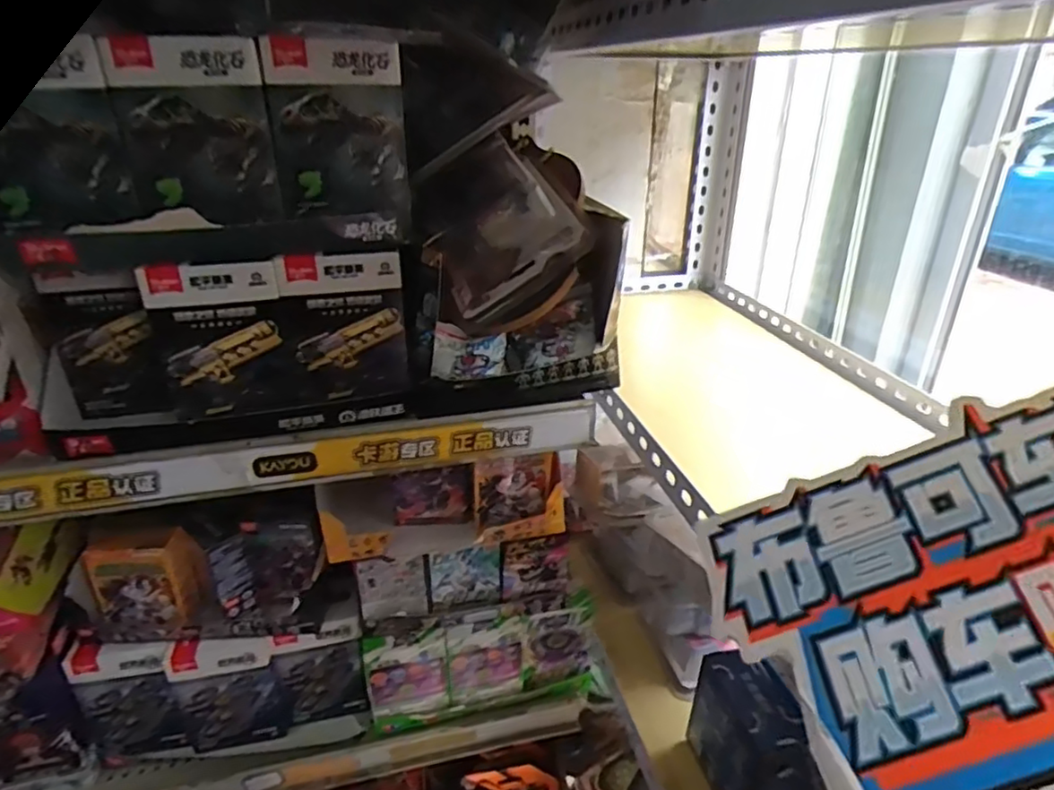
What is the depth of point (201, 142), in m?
0.413
